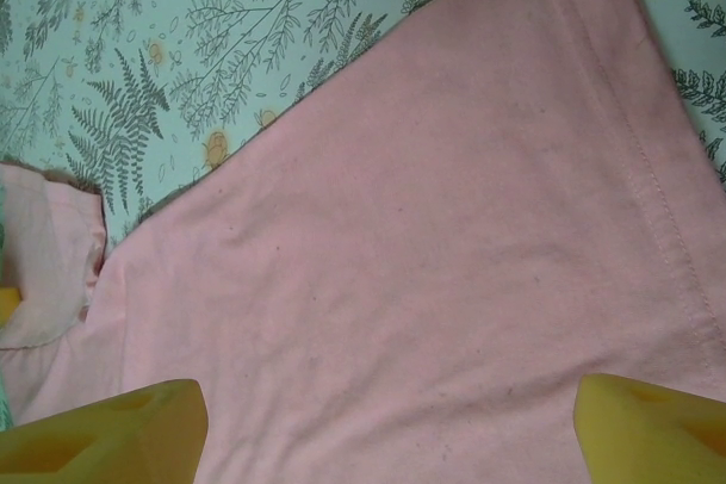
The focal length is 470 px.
The side of the gripper that the pink cloth located at [489, 218] is on is the right.
